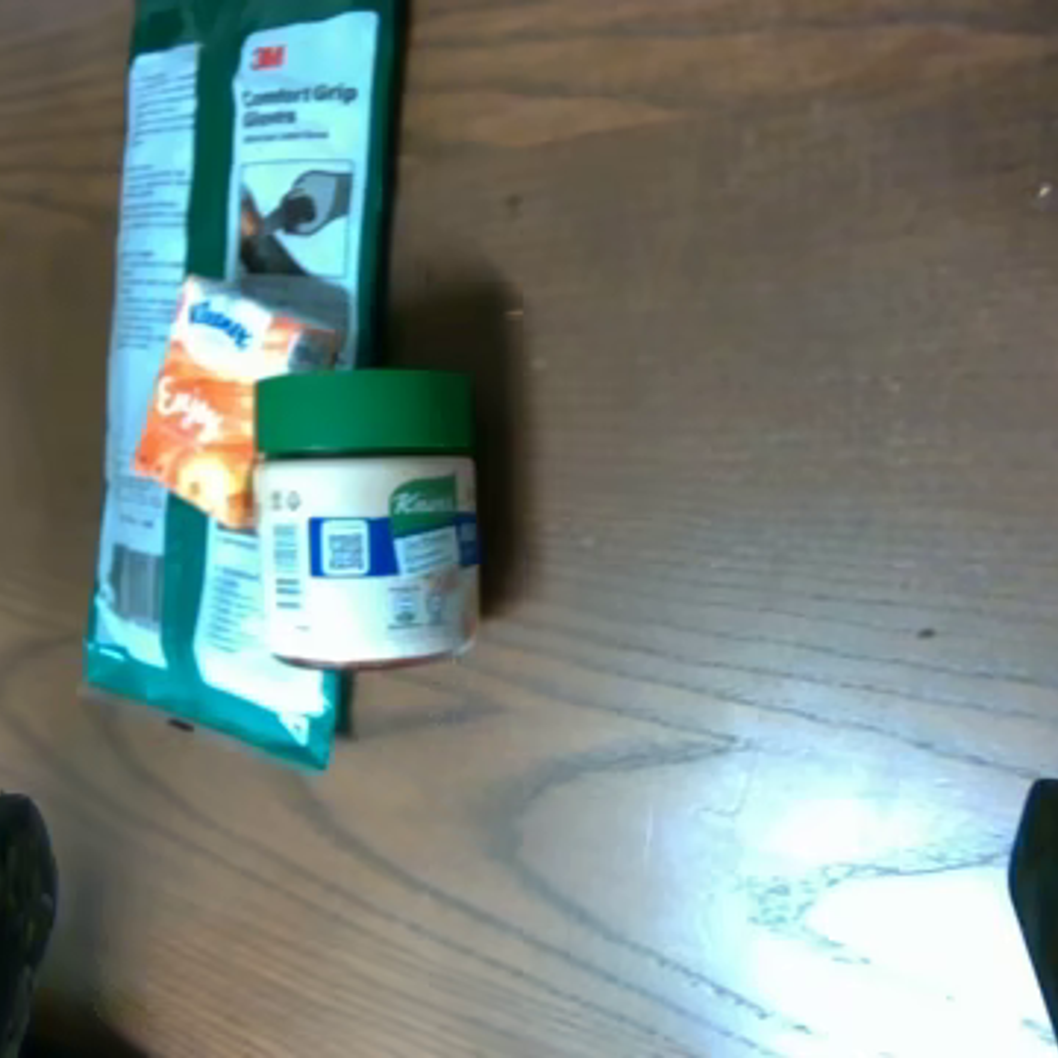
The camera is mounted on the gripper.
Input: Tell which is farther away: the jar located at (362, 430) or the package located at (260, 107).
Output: the package
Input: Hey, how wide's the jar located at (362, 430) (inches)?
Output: about 2.4 inches
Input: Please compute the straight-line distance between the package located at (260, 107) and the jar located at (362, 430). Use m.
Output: about 0.148 meters
